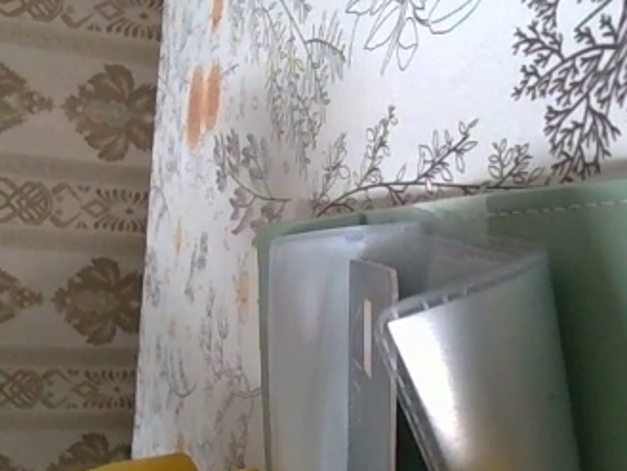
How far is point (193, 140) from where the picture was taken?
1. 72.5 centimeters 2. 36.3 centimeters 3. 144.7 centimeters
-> 2
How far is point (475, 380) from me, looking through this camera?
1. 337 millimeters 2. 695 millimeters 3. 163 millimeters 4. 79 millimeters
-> 4
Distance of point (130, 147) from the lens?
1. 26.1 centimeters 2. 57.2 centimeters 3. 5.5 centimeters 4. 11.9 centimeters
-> 2
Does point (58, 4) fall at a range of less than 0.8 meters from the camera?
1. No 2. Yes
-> 2
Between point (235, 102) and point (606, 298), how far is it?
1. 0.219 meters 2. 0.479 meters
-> 1
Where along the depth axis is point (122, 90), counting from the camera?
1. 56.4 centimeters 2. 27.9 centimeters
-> 1
